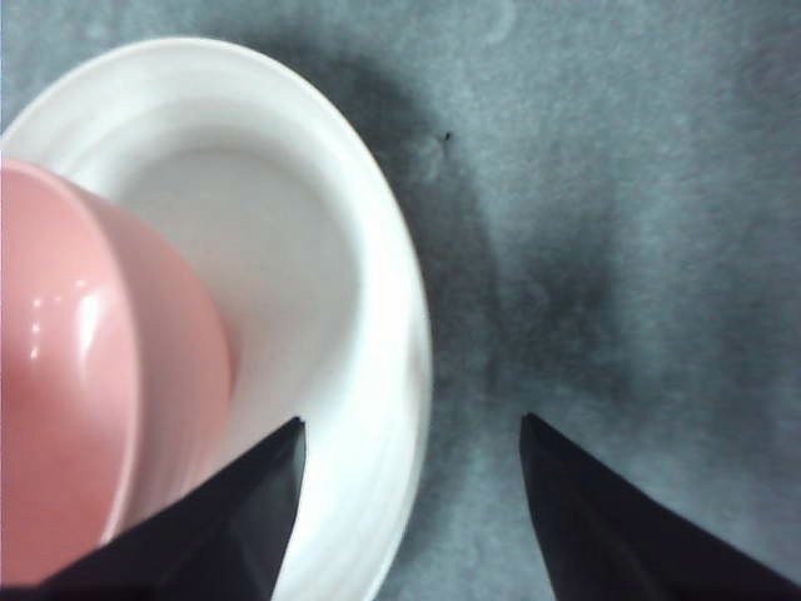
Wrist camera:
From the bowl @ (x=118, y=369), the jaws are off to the right as seen in the photo.
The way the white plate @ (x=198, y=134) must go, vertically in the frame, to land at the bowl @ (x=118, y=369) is down.
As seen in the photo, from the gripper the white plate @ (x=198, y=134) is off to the left.
